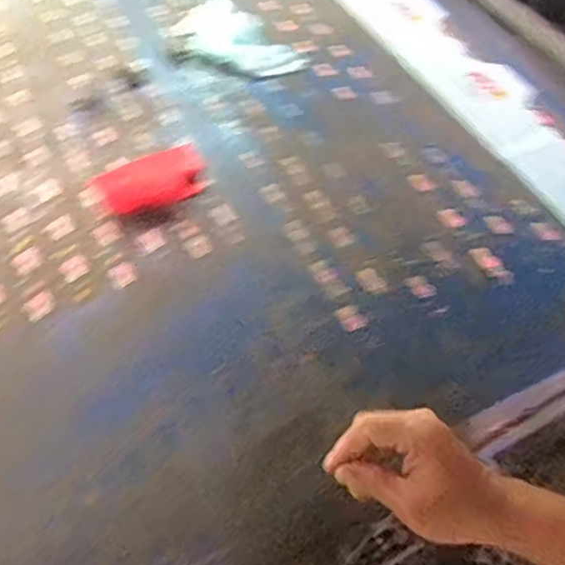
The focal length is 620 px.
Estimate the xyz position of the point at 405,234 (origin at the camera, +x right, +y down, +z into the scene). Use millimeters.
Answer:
(169, -66, 832)

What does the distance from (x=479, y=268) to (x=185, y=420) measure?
41.1 centimetres

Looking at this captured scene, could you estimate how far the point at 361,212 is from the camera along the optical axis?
0.848 meters

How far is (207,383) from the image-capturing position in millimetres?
725

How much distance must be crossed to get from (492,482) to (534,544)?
0.052 m

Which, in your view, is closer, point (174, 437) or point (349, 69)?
point (174, 437)

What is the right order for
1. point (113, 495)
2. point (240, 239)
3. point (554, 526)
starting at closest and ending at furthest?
point (554, 526) → point (113, 495) → point (240, 239)

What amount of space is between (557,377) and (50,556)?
0.583 metres

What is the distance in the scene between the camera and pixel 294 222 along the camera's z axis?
835mm

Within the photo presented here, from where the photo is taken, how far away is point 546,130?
959 millimetres

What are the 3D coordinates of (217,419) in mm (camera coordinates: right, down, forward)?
(-70, 150, 709)

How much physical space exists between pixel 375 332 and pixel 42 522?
1.325ft

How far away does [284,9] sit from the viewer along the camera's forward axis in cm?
117.6

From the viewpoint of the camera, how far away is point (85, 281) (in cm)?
79.2

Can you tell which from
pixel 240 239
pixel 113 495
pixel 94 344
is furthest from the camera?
pixel 240 239

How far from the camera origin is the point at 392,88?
97.8cm

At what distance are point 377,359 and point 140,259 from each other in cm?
32.5

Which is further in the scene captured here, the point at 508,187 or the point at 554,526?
the point at 508,187

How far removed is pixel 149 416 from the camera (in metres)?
0.719

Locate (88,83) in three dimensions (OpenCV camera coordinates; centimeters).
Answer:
(-32.2, -33.1, 101.5)

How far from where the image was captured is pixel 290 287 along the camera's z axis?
2.501 feet

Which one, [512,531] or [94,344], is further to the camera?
[94,344]

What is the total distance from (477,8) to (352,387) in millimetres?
848
